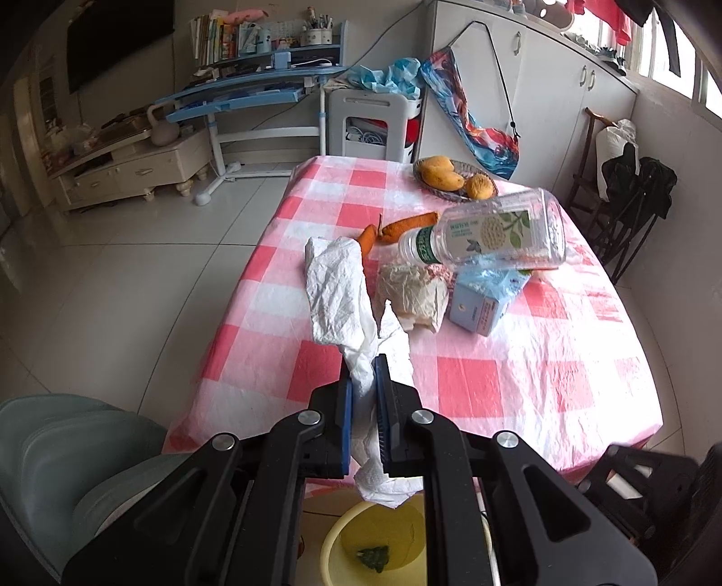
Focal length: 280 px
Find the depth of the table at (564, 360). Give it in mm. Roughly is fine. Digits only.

242

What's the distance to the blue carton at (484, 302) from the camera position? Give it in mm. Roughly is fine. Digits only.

236

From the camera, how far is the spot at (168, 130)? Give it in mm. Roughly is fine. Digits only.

1066

